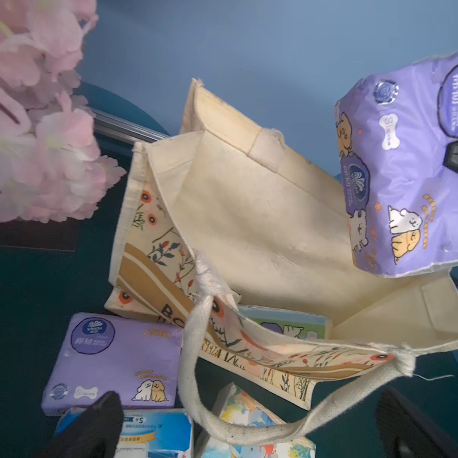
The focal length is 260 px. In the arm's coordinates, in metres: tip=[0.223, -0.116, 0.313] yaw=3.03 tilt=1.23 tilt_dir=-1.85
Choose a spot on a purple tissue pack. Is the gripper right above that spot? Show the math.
Purple tissue pack: at (118, 355)
Where the gripper would land: (151, 442)
Gap right in the image ~ -0.052 m
Gap up in the image ~ 0.073 m
Image right, in the arm's axes = (cos(yaw), sin(yaw)) = (cos(3.03), sin(3.03)) = (-0.994, 0.111)
Image up, in the arm's axes = (-sin(yaw), cos(yaw)) = (-0.111, -0.994)
Move = gap right * image right + gap up * image up = -0.052 * (-0.994, 0.111) + 0.073 * (-0.111, -0.994) = (0.044, -0.078) m
Goal = tip + move = (0.223, -0.116) + (0.044, -0.078) = (0.267, -0.194) m
Length of the move = sqrt(0.044**2 + (-0.078)**2) = 0.090 m
Lined up (within 0.02 m)? 0.090 >= 0.02, so no
